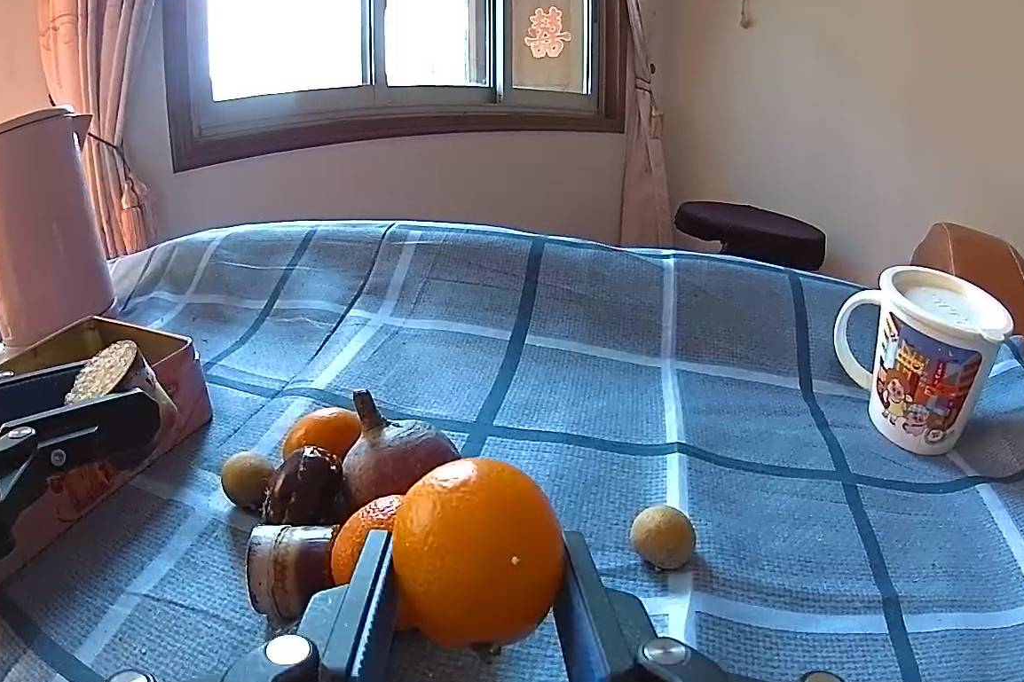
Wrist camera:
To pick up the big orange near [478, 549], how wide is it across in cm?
3 centimetres.
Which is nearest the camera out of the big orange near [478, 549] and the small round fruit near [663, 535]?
The big orange.
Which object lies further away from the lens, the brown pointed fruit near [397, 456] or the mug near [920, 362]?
The mug.
